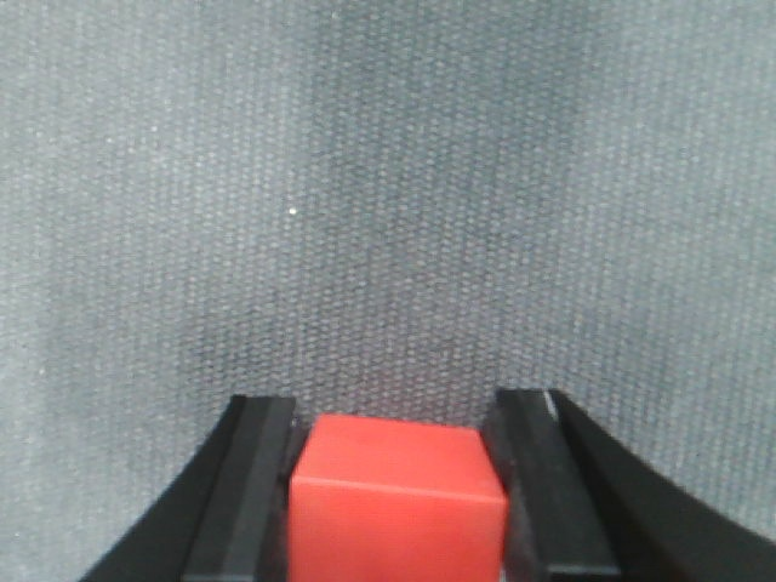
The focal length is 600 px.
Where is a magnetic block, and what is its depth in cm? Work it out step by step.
Location: (397, 502)
Edges: (290, 498), (506, 498)
Apparent size = 506 − 290 = 216 px
Physical size ≈ 3.3 cm
Depth = focal length × physical size ÷ apparent size = 600 × 3.3 ÷ 216 = 9.2 cm
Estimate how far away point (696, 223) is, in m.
0.117
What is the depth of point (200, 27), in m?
0.115
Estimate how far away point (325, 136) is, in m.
0.117
